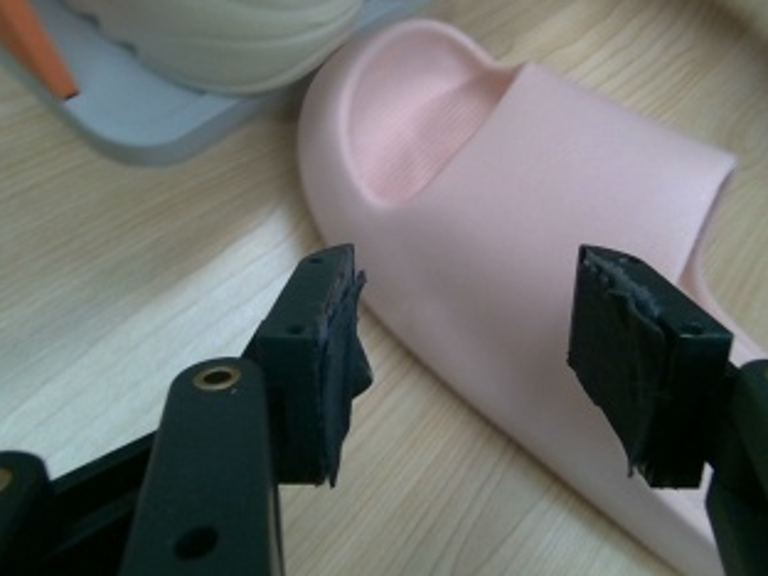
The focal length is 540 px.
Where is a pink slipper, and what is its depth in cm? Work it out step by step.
Pixel: (481, 168)
Endpoints: (462, 394), (671, 133)
Apparent span = sqrt((671 - 462)**2 + (394 - 133)**2) = 334 px
Physical span ~ 10.6 cm
Distance = focal length * physical span / apparent span = 540 * 10.6 / 334 = 17.1 cm
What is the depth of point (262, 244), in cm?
18.5
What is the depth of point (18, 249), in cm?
15.8
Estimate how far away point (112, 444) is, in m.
0.147
